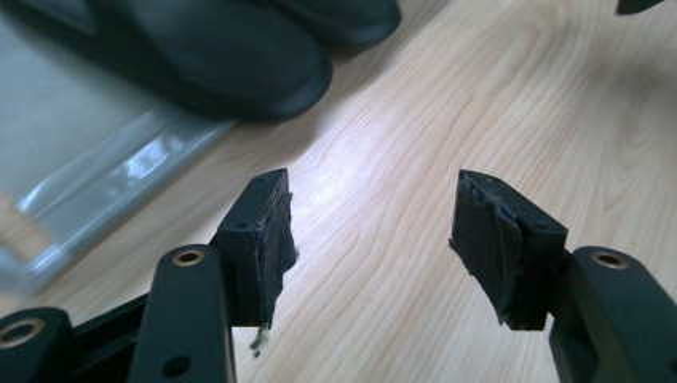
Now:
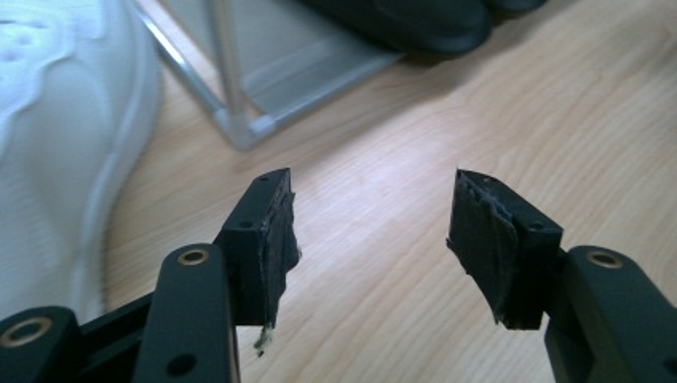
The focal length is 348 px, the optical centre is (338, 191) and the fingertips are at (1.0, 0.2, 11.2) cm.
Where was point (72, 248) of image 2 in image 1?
out of view
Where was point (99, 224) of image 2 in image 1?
out of view
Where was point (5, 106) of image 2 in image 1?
out of view
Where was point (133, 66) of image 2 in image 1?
out of view
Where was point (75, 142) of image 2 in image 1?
out of view
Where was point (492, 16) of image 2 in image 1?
[340, 51]
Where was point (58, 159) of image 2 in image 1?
out of view
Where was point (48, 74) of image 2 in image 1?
out of view
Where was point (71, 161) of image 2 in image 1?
out of view
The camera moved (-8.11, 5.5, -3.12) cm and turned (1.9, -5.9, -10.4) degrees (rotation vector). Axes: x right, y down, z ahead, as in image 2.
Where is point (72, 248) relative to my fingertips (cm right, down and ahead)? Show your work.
Same point in image 1: out of view, so can't triangulate
Estimated depth ≈ 14.0 cm
Right of the camera = (x - centre x) · depth / focal length = (72 - 338) · 14.0 / 348 = -10.7 cm
Down from the camera = (y - centre y) · depth / focal length = (248 - 191) · 14.0 / 348 = 2.3 cm
From the fingertips = (right, down, depth) - fingertips = (-10.7, 2.3, 14.0) - (1.0, 0.2, 11.2) = (-11.7, 2.1, 2.8) cm
Would closing now pinch that exact spot? no
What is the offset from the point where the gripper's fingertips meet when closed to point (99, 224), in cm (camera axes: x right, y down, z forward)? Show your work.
Same point in image 1: out of view, so can't triangulate
Estimated depth ≈ 16.2 cm
Right of the camera ≈ -11.3 cm
Down from the camera ≈ 1.5 cm
From the fingertips = (right, down, depth) - fingertips = (-11.3, 1.5, 16.2) - (1.0, 0.2, 11.2) = (-12.3, 1.3, 5.0) cm
Would closing now pinch that exact spot? no
